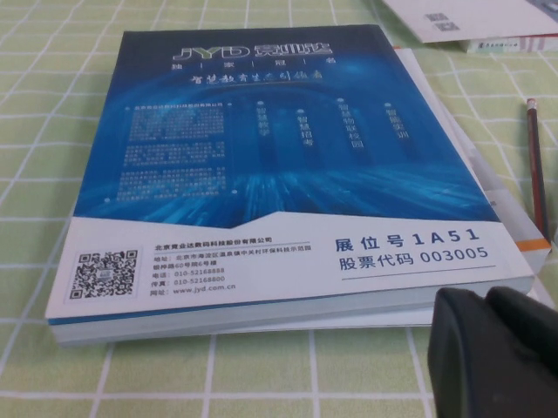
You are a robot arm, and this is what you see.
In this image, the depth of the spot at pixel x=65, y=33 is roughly 54.2 centimeters.
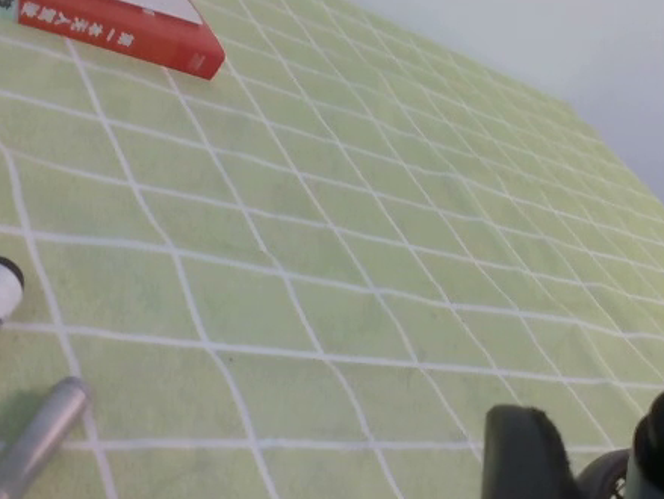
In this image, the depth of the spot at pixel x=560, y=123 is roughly 80.8 centimeters.
